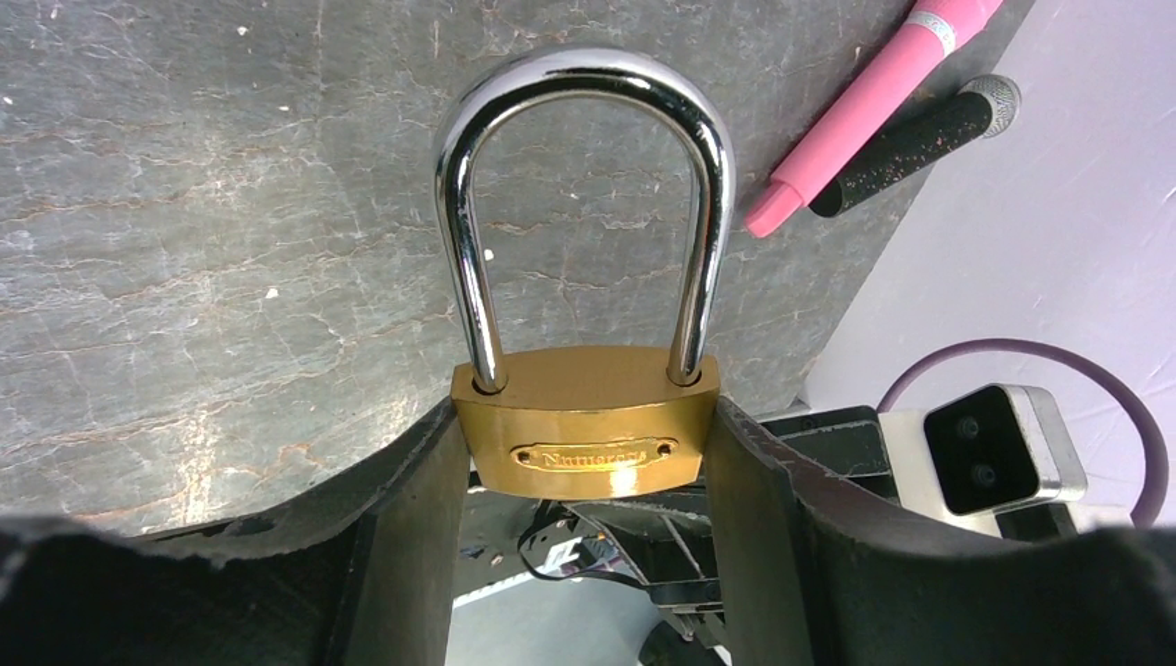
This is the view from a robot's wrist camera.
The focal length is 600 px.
When handing tools across in bottom-to-top image order, which of the brass lock or the steel shackle passes over last?
The steel shackle.
With y growing downward, would a filter keeping objects whose y is greater than the y of the steel shackle keep the brass lock?
Yes.
